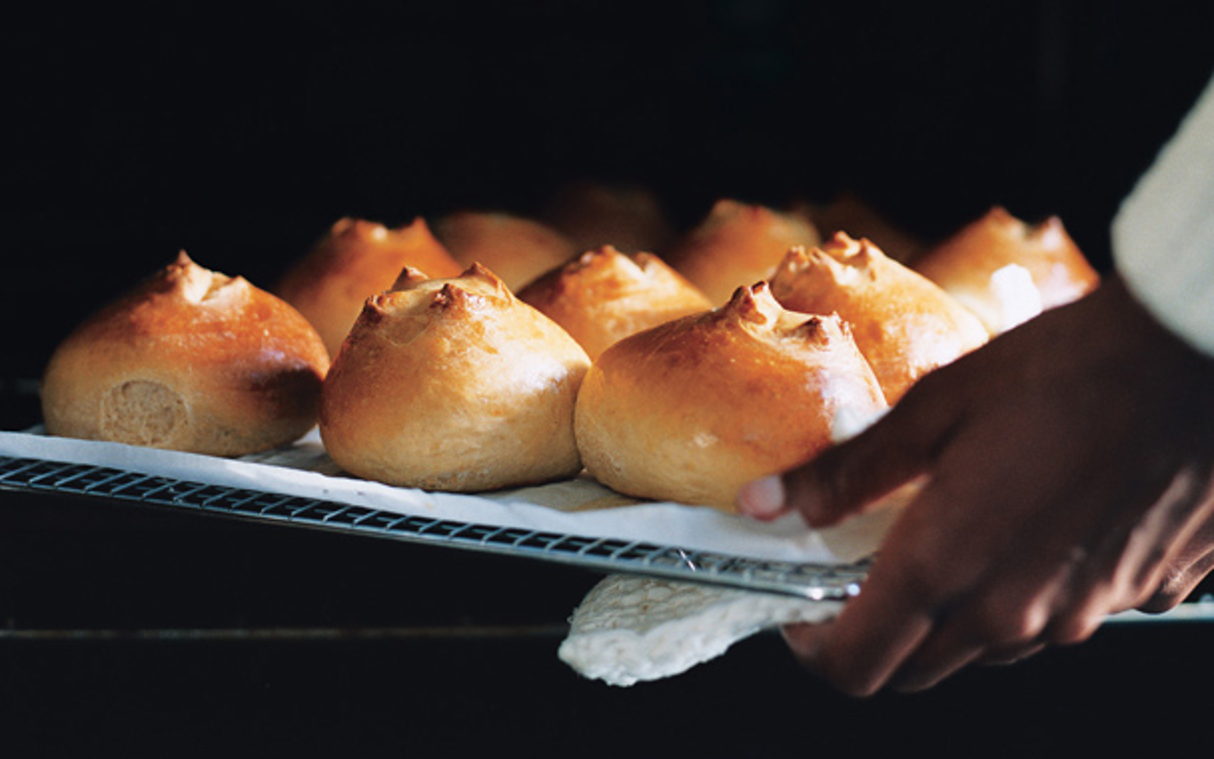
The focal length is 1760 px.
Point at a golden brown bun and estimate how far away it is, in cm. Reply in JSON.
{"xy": [719, 398], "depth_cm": 52.7}
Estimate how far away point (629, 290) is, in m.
0.650
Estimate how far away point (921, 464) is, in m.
0.444
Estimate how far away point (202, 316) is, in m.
0.621
